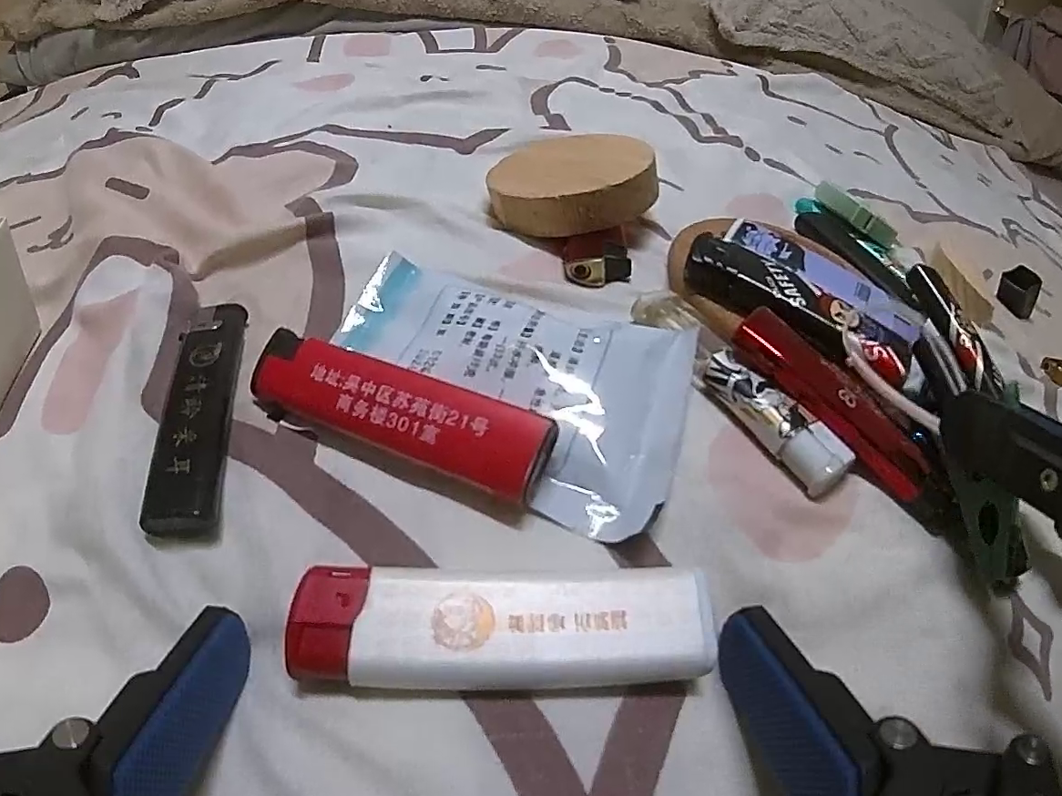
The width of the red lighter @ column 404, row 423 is 20 mm.
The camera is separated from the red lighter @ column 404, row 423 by 121 mm.
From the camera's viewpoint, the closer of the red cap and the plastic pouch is the red cap.
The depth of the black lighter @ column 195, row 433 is 127 mm.
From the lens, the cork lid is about 180 mm away.
